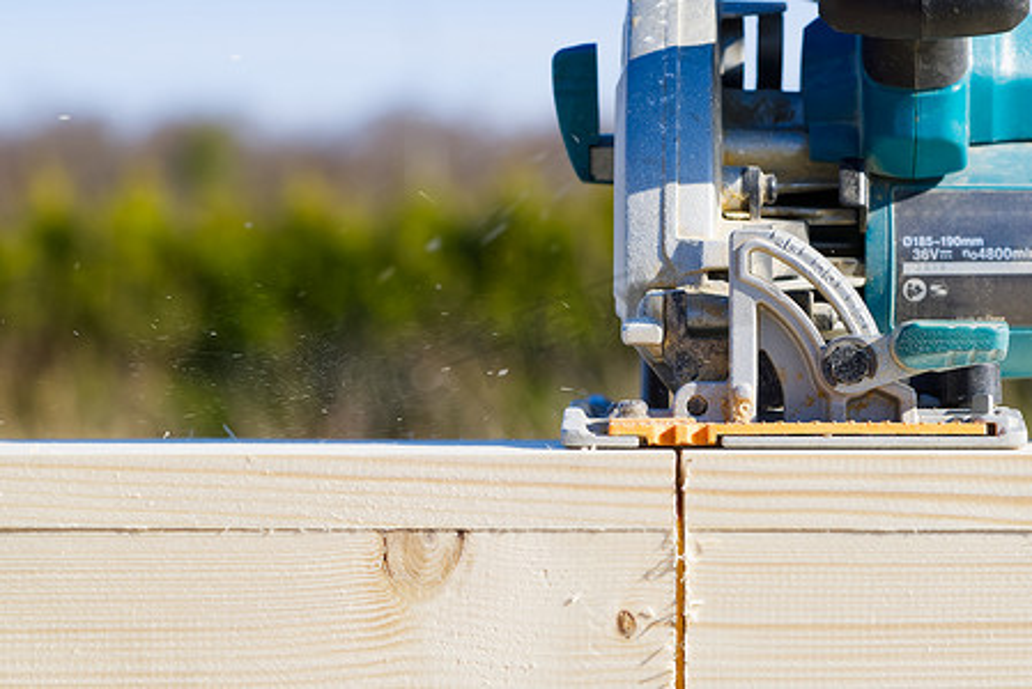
Query: Can you tell whether the knot in wood seen at (421, 559) is broader than 0.05 m?
Result: nope
Query: Find the depth of the knot in wood seen at (421, 559). Report lengths in m.
Result: approximately 0.61 m
Query: Say how far the knot in wood seen at (421, 559) is from the saw handle seen at (950, 343). Report lengths in m.
Result: approximately 0.20 m
